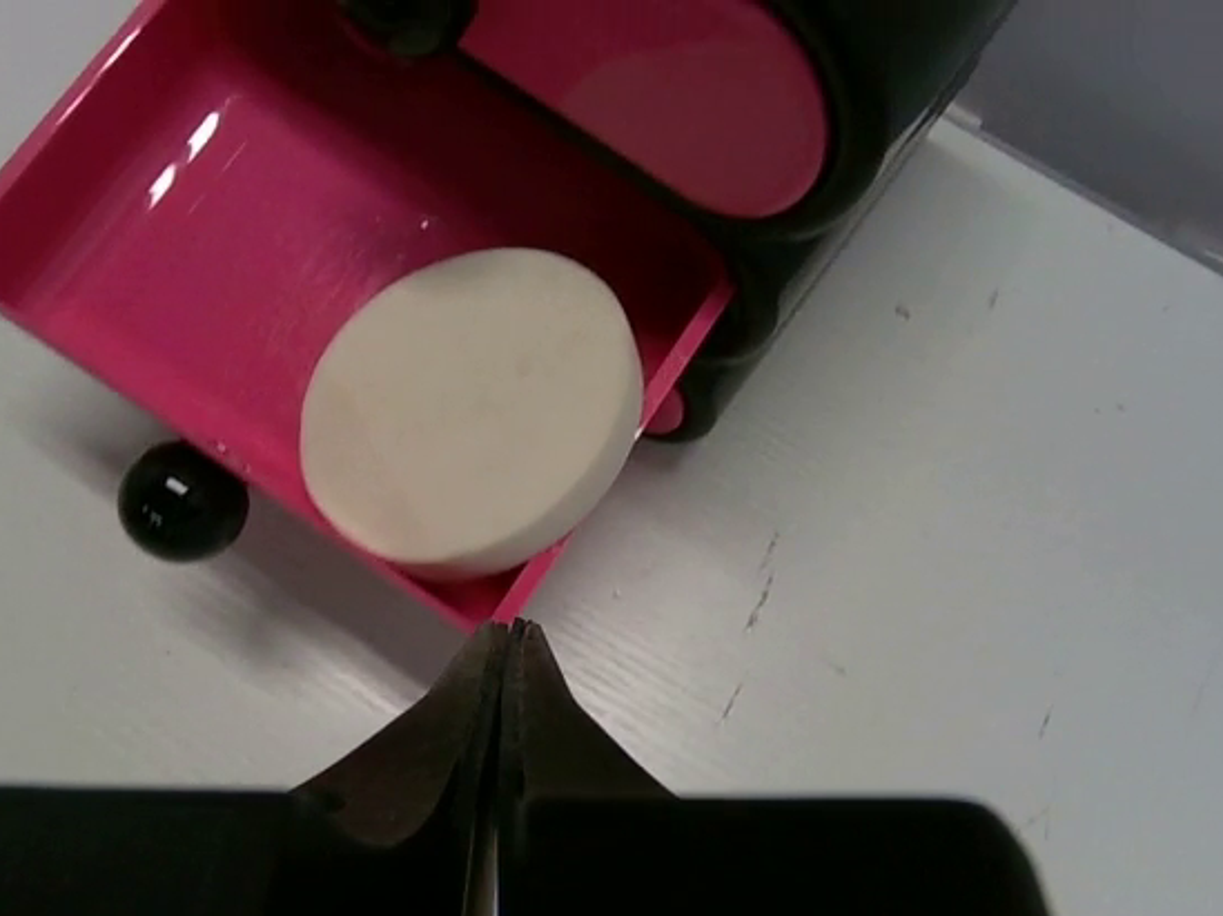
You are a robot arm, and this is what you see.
the black knob at (181,507) z-depth (meters):
0.207
the black knob at (181,507) - width (meters):
0.030
